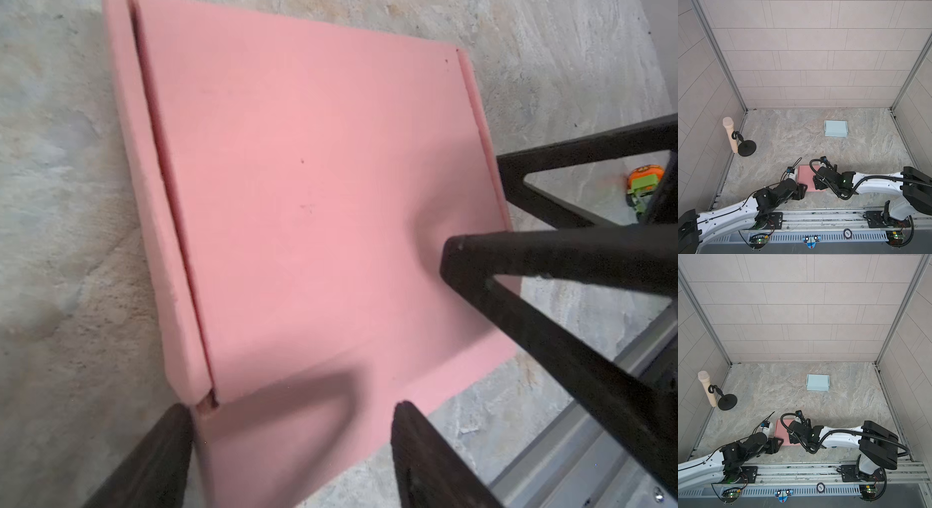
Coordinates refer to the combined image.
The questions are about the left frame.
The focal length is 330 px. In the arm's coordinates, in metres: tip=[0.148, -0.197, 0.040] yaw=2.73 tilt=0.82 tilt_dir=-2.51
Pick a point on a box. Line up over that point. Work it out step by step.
Box: pixel (296, 178)
Spot straight below the gripper: (288, 421)
Gap right in the image ≈ 0.000 m
Gap up in the image ≈ 0.065 m
Image right, in the arm's axes = (cos(yaw), sin(yaw)) = (cos(2.73), sin(2.73)) = (-0.916, 0.400)
Image up, in the arm's axes = (-sin(yaw), cos(yaw)) = (-0.400, -0.916)
Move = gap right × image right + gap up × image up = 0.000 × (-0.916, 0.400) + 0.065 × (-0.400, -0.916) = (-0.026, -0.060) m
New position = tip + move = (0.148, -0.197) + (-0.026, -0.060) = (0.122, -0.257) m
Distance to move = √((-0.026)² + (-0.060)²) = 0.065 m
Already lined up (within 0.02 m)? 0.065 ≥ 0.02, so no
